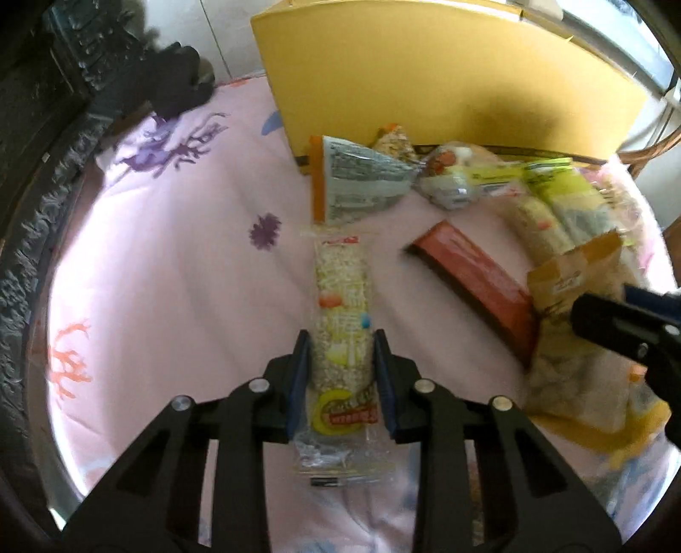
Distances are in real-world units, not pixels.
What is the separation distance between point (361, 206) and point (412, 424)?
11.9cm

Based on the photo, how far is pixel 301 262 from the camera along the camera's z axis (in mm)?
151

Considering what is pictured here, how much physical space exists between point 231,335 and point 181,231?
100 millimetres

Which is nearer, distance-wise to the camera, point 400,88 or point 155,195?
point 400,88

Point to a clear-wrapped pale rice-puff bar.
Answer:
[341,315]

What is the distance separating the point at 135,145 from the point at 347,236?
367 millimetres

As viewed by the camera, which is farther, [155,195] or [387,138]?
[155,195]

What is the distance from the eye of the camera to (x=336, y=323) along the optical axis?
0.106m

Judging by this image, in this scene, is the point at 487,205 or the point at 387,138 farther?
the point at 487,205

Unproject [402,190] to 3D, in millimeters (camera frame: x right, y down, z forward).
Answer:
(36, -47, 145)

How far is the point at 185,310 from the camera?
14.7 cm

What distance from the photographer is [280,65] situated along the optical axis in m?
0.103

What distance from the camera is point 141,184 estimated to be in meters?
0.219

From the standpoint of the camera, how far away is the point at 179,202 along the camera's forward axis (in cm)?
19.1

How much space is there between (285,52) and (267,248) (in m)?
0.116

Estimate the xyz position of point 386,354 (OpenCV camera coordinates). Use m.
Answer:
(0.018, 0.032, 0.095)

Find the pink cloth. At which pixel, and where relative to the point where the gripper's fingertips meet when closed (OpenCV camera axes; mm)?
[170, 264], offset (-125, -39, 34)

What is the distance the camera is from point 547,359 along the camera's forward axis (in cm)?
8.7

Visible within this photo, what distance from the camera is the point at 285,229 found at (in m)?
0.162
